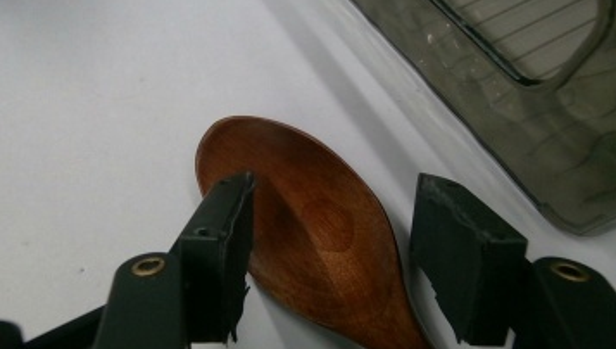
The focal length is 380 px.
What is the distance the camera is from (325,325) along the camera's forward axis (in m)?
0.093

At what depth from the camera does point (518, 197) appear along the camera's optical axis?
116 millimetres

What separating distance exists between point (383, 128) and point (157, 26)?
0.105 m

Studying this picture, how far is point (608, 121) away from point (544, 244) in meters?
0.042

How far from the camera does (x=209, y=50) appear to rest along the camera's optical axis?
14.9 cm

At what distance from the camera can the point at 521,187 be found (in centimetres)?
11.6

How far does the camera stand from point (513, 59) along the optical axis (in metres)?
0.099

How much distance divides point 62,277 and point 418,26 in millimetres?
137

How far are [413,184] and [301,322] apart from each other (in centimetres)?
5.4

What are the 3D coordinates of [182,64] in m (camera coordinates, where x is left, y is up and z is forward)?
(0.050, 0.043, 0.147)

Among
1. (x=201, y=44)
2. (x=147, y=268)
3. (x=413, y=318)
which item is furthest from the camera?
(x=201, y=44)

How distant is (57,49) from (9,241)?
0.083 meters

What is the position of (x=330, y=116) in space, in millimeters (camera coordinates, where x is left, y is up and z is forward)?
(-8, 20, 132)

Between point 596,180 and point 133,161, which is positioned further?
point 133,161

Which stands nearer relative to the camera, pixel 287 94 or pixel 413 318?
pixel 413 318

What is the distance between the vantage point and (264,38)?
15.0 cm

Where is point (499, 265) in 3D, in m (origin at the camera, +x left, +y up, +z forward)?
(-0.033, -0.016, 0.065)

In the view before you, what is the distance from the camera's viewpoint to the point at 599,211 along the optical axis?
97mm

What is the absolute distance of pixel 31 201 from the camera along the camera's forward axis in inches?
4.86

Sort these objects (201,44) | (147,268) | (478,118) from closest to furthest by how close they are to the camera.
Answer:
(147,268) < (478,118) < (201,44)

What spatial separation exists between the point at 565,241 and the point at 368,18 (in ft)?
0.339

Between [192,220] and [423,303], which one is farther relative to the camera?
[423,303]

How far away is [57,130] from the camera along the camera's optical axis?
0.445 ft
